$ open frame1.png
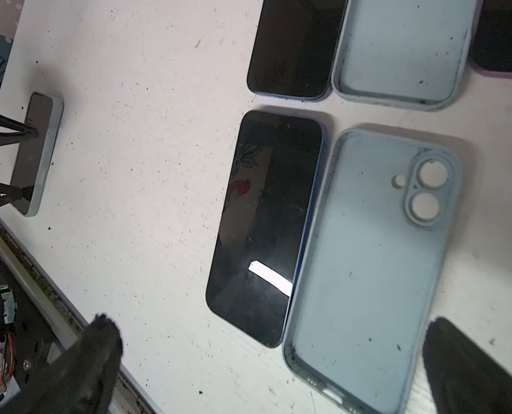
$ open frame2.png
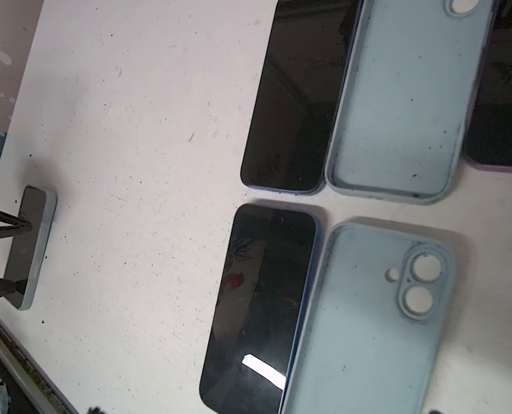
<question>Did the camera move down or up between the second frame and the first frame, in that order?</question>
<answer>Down</answer>
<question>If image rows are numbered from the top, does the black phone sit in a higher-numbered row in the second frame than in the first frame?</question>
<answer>Yes</answer>
